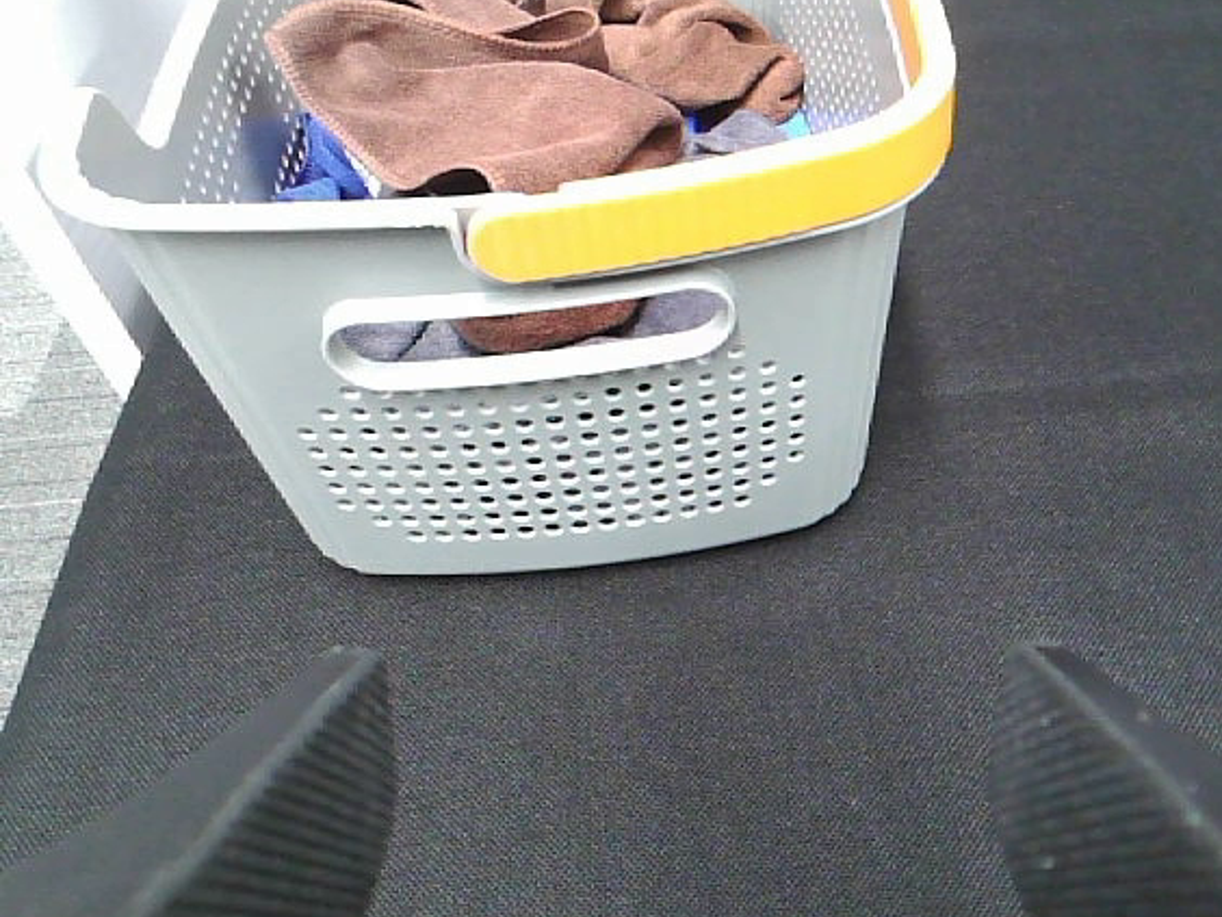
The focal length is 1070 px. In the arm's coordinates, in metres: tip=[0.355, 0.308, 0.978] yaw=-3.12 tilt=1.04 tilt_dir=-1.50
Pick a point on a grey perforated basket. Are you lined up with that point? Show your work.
Grey perforated basket: at (609, 434)
Going straight down, the gripper lands: below the image
Offset right in the image ≈ -0.035 m
Offset up in the image ≈ 0.176 m
Image right, in the arm's axes = (cos(yaw), sin(yaw)) = (cos(-3.12), sin(-3.12)) = (-1.000, -0.022)
Image up, in the arm's axes = (-sin(yaw), cos(yaw)) = (0.022, -1.000)
Move = offset right * image right + offset up * image up = -0.035 * (-1.000, -0.022) + 0.176 * (0.022, -1.000) = (0.039, -0.175) m
Goal = tip + move = (0.355, 0.308) + (0.039, -0.175) = (0.394, 0.133) m
Distance to move = sqrt(0.039^2 + (-0.175)^2) = 0.179 m
Lined up (within 0.02 m)? 0.179 >= 0.02, so no
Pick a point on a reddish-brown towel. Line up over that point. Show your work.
Reddish-brown towel: at (488, 89)
Going straight down, the gripper lands: below the image
Offset right in the image ≈ -0.091 m
Offset up in the image ≈ 0.342 m
Image right, in the arm's axes = (cos(yaw), sin(yaw)) = (cos(-3.12), sin(-3.12)) = (-1.000, -0.022)
Image up, in the arm's axes = (-sin(yaw), cos(yaw)) = (0.022, -1.000)
Move = offset right * image right + offset up * image up = -0.091 * (-1.000, -0.022) + 0.342 * (0.022, -1.000) = (0.099, -0.340) m
Goal = tip + move = (0.355, 0.308) + (0.099, -0.340) = (0.454, -0.032) m
Distance to move = sqrt(0.099^2 + (-0.340)^2) = 0.354 m
Lined up before moving (within 0.02 m)? 0.354 >= 0.02, so no
